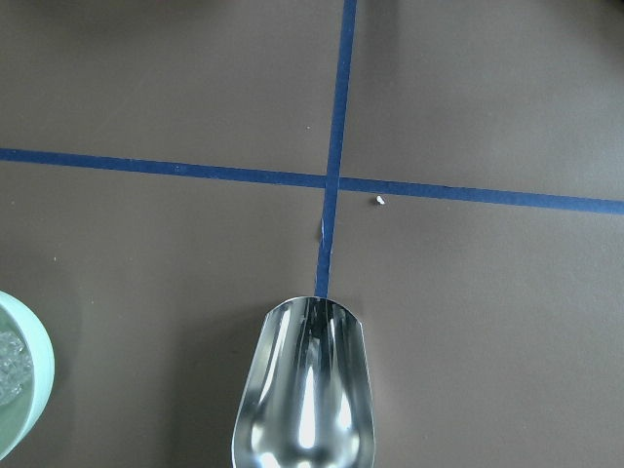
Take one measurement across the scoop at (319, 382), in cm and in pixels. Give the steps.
True size ≈ 8.8 cm
Edges: (246, 382), (369, 382)
Apparent size = 369 - 246 = 123 px
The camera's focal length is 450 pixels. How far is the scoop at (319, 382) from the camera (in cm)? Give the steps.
Depth = focal length × true size / apparent size = 450 × 8.8 / 123 = 32.2 cm
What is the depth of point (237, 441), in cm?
31.0
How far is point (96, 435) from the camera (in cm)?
35.6
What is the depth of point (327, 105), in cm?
35.4
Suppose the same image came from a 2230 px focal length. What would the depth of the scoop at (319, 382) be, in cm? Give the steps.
Depth = focal length × true size / apparent size = 2230 × 8.8 / 123 = 159.5 cm
